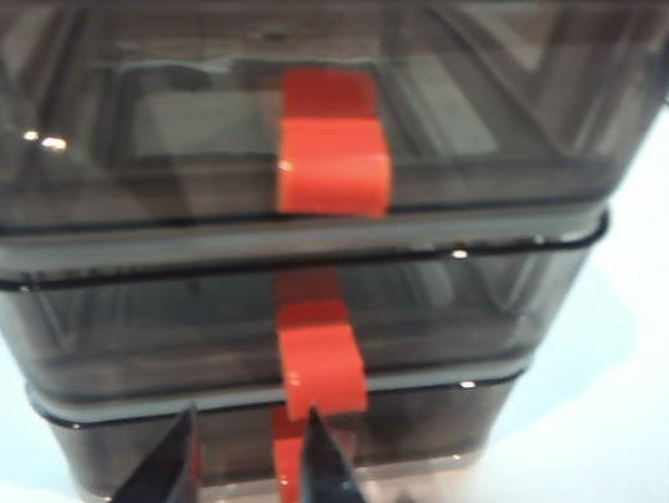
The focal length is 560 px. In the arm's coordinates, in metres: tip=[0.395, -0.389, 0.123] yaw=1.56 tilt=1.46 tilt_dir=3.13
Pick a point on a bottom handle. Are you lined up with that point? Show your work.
Bottom handle: pixel (289, 470)
Going straight down, the gripper lands: below the image
Error right in the image ≈ 0.008 m
Error up in the image ≈ 0.027 m
Image right, in the arm's axes = (cos(yaw), sin(yaw)) = (cos(1.56), sin(1.56)) = (0.011, 1.000)
Image up, in the arm's axes = (-sin(yaw), cos(yaw)) = (-1.000, 0.011)
Move = error right · image right + error up · image up = 0.008 · (0.011, 1.000) + 0.027 · (-1.000, 0.011) = (-0.027, 0.008) m
Target = tip + move = (0.395, -0.389) + (-0.027, 0.008) = (0.368, -0.381) m
Distance to move = √((-0.027)² + 0.008²) = 0.028 m
Lined up (within 0.02 m)? 0.028 ≥ 0.02, so no
